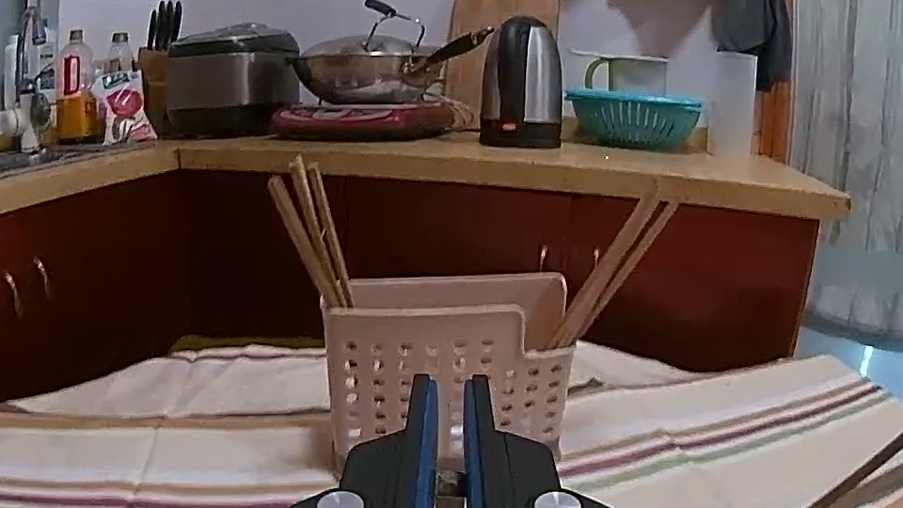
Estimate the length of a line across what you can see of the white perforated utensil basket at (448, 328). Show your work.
Real span ≈ 17.7 cm
Edge pixels: (328, 376), (569, 369)
Span in the image = sqrt((569 - 328)^2 + (376 - 369)^2) = 241 px
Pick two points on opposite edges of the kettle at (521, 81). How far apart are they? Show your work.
Real span ≈ 13.8 cm
Edge pixels: (483, 80), (562, 83)
Span in the image = sqrt((562 - 483)^2 + (83 - 80)^2) = 79 px
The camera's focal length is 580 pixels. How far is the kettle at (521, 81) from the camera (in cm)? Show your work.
Depth = focal length * real span / span in the image = 580 * 13.8 / 79 = 101.3 cm
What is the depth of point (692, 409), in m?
0.525
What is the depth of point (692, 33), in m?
1.192
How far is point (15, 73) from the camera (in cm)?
102.8
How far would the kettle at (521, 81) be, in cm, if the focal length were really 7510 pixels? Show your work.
Depth = focal length * real span / span in the image = 7510 * 13.8 / 79 = 1311.9 cm
